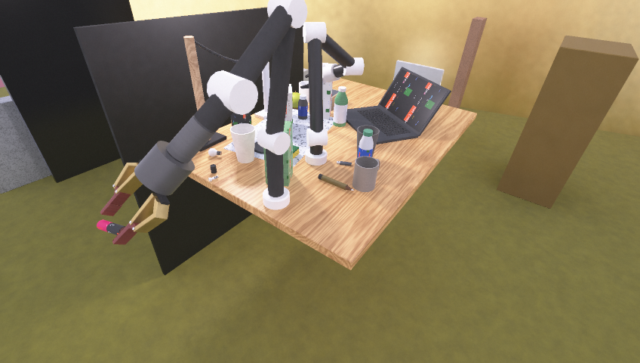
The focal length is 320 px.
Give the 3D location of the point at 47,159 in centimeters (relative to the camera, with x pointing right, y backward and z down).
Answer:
(-190.8, -223.6, -15.1)

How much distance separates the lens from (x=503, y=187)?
2.466 meters

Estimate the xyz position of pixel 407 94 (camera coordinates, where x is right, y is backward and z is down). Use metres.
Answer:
(0.378, -1.383, -0.378)

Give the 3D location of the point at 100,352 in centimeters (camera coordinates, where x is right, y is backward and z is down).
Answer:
(-94.6, -137.6, 73.5)

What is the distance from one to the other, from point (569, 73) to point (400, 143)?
57.96 inches

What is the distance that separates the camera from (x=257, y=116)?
4.503ft

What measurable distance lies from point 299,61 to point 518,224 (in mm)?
1824

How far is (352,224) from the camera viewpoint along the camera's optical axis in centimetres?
84.5

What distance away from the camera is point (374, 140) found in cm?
105.6

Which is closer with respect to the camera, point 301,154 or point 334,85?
point 301,154

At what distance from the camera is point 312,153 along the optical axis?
1068 mm

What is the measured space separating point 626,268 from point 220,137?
7.866ft

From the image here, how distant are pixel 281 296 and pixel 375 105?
3.507 ft

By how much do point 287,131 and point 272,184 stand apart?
154 millimetres

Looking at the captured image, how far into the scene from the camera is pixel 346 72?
1.074 metres

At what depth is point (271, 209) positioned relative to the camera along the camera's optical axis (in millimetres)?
876

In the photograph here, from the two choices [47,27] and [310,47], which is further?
[47,27]

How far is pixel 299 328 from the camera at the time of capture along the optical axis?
150.2 cm

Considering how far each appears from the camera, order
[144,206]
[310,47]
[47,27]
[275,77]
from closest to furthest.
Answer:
1. [144,206]
2. [275,77]
3. [310,47]
4. [47,27]

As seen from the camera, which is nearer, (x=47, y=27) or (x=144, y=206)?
(x=144, y=206)

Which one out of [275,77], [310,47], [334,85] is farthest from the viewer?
[334,85]

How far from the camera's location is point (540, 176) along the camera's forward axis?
2279mm

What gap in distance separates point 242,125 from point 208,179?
0.215 meters
